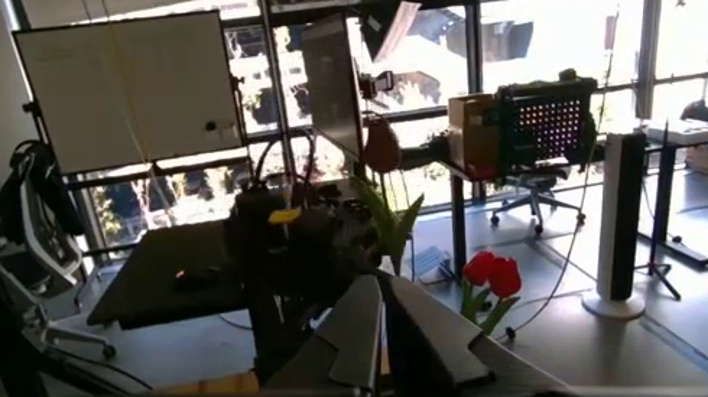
how far away is point (684,65) from point (142,176)
A: 1.4 m
B: 2.5 m
C: 4.6 m
D: 8.3 m
C
Which sits in front relative to the camera, point (684,65) or point (98,94)?
A: point (98,94)
B: point (684,65)
A
How far does point (296,28) lie from the point of view of this shot?
A: 0.7 m
B: 7.8 m
C: 1.6 m
D: 3.5 m
D
From the camera, how far is point (137,77)?
A: 3.0 m
B: 1.4 m
C: 6.4 m
D: 13.3 m
A
i need the depth for point (455,110)
A: 2.5 m
B: 4.6 m
A
